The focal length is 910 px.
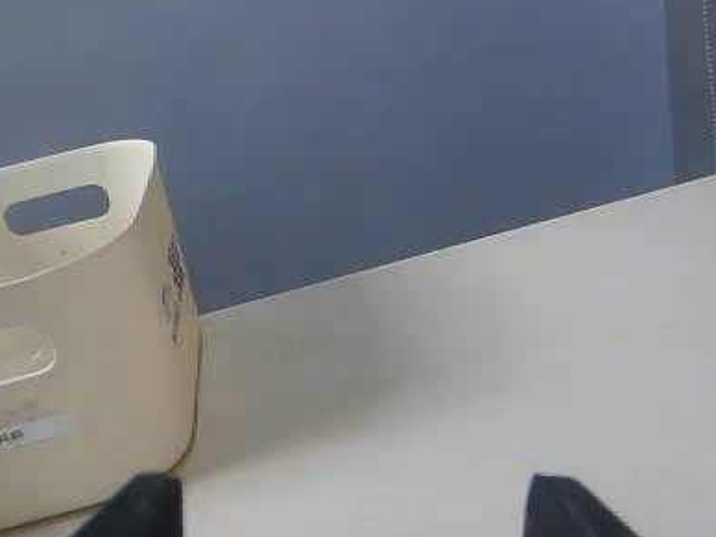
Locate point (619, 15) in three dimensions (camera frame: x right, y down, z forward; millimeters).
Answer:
(274, -265, 967)

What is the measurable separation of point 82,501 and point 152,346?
0.091 m

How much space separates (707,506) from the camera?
39.7 centimetres

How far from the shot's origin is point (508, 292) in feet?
2.037

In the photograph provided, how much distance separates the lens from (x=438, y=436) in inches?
19.23

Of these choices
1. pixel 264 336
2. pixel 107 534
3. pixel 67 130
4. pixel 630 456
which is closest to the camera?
pixel 107 534

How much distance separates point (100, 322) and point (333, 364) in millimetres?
175

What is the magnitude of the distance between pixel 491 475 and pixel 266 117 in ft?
1.924

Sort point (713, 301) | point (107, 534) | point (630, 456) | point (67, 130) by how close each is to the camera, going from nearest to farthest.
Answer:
point (107, 534) < point (630, 456) < point (713, 301) < point (67, 130)

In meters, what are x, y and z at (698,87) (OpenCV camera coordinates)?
(0.362, -0.192, 0.977)

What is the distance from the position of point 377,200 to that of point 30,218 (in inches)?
15.85

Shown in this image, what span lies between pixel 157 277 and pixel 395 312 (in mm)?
181

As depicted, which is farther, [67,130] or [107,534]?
[67,130]

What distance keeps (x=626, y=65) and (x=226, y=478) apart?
0.694m

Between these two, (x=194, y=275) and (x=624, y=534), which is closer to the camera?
(x=624, y=534)

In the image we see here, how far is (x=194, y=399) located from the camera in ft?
1.848

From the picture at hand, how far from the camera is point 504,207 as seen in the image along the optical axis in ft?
3.374

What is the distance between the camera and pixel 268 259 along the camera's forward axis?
1010 millimetres

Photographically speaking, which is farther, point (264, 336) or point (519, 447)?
point (264, 336)

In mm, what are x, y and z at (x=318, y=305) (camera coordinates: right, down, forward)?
(-29, 27, 671)

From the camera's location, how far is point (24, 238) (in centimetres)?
66.4

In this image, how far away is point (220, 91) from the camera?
933 mm

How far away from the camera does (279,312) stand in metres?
0.673
